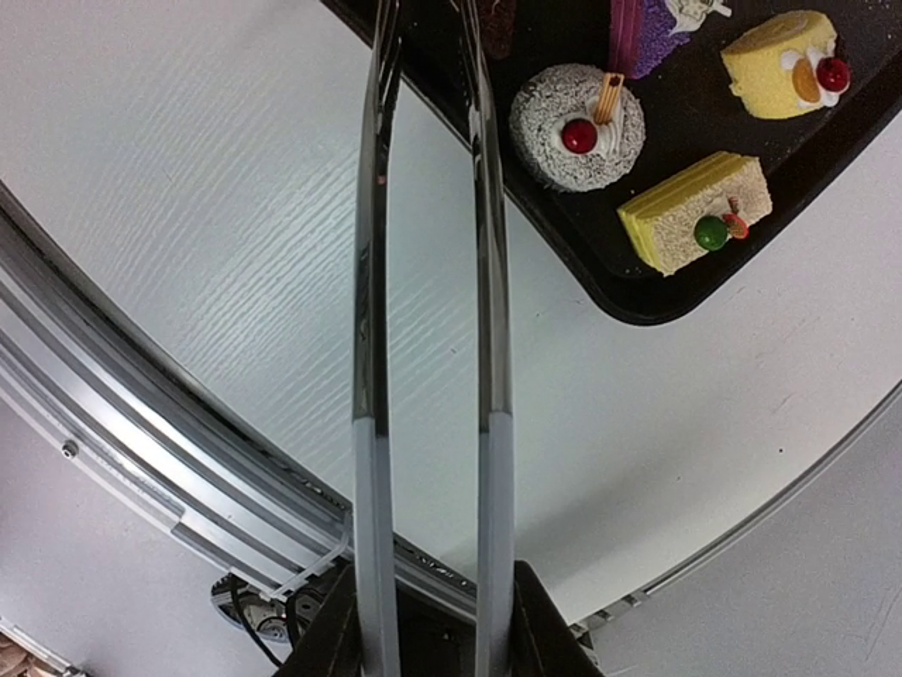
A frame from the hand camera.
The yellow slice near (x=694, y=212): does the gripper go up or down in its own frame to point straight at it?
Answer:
Up.
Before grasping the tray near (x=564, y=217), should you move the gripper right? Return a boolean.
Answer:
true
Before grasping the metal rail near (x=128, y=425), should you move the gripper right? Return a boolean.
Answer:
false
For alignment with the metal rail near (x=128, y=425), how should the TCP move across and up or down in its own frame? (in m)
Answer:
Left 0.176 meters, down 0.060 meters.
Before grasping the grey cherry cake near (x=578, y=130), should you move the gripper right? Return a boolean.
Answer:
true
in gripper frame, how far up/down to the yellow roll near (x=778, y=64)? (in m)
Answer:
Up 0.125 meters.
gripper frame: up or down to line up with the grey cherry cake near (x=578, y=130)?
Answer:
Up.
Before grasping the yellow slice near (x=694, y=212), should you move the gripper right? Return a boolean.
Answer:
true
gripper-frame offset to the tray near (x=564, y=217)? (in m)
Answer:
Right 0.057 meters, up 0.045 meters, forward 0.147 meters.
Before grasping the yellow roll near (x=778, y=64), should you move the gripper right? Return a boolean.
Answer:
true
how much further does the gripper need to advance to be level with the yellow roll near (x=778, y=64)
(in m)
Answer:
Approximately 0.115 meters.
